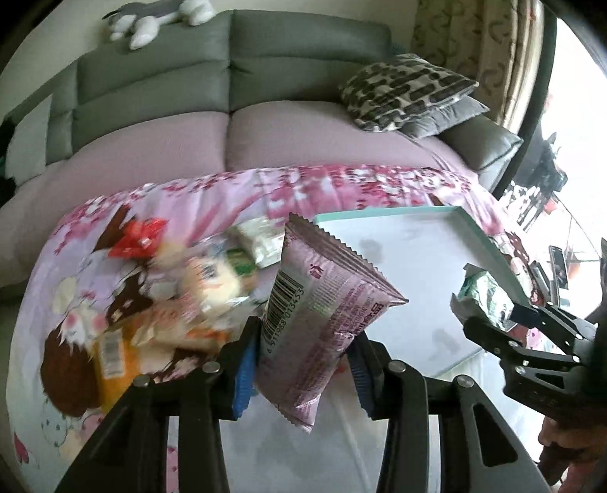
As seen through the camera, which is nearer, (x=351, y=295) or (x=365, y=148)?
(x=351, y=295)

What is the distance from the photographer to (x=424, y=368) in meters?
0.207

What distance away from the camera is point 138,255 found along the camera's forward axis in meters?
0.239

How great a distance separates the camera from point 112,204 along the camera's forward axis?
0.338 metres

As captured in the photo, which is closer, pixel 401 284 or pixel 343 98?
pixel 401 284

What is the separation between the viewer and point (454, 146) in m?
0.666

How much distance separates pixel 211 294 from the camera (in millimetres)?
188

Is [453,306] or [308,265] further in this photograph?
[453,306]

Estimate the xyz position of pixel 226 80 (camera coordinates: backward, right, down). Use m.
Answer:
(-0.772, -0.314, -0.693)

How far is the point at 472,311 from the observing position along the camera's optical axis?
0.146 metres

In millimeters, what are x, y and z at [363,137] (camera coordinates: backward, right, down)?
(-574, 159, -291)

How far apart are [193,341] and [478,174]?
3.058 feet

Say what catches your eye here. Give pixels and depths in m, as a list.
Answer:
- pink snack bag (321,304): 0.090 m
- grey sofa (232,92): 0.804 m
- green packet (482,296): 0.149 m

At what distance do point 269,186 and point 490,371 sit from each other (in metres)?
0.436

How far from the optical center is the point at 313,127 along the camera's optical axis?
0.593 meters

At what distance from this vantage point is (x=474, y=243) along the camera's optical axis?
344mm

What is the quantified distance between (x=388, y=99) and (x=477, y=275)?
0.608 m

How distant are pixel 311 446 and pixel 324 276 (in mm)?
175
